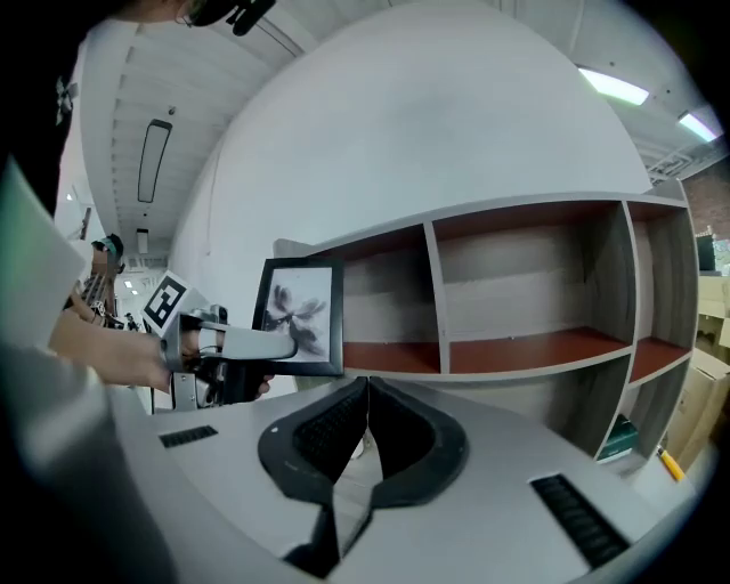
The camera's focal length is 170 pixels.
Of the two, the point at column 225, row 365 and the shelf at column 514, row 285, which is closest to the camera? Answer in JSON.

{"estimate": "point at column 225, row 365"}

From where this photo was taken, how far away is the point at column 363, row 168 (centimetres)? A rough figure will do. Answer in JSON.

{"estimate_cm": 39}

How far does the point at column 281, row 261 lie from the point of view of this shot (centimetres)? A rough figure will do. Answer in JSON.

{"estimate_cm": 23}

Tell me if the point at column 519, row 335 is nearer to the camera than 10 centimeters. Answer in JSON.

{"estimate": false}

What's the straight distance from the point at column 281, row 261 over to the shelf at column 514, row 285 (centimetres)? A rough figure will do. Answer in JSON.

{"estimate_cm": 40}

